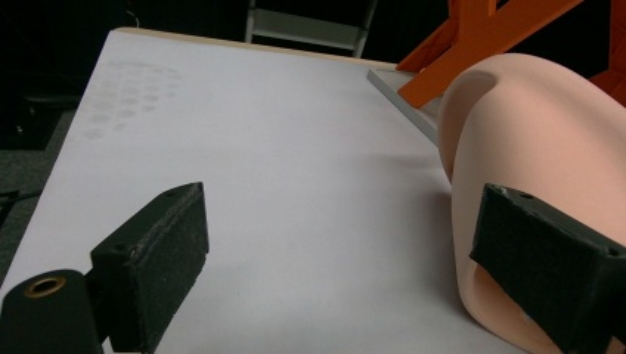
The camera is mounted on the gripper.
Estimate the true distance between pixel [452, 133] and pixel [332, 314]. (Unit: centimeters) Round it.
14 centimeters
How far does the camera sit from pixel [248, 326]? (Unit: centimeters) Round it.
13 centimeters
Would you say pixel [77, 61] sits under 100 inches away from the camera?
yes
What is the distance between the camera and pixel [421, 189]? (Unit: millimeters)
244 millimeters
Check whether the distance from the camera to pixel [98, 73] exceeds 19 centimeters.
yes
